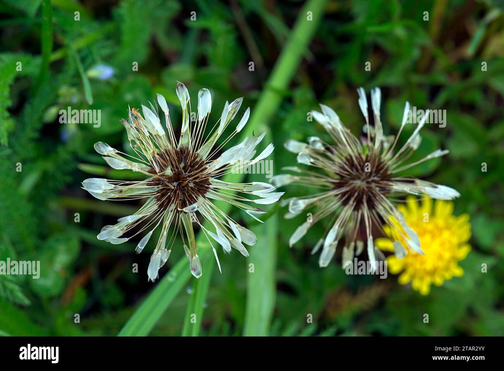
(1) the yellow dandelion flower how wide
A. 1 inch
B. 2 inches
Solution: A
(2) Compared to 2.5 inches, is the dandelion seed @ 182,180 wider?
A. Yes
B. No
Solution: B
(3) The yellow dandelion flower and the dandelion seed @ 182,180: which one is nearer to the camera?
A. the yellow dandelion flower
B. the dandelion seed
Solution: B
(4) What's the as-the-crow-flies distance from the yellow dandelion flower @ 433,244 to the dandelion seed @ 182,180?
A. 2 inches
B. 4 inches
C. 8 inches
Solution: B
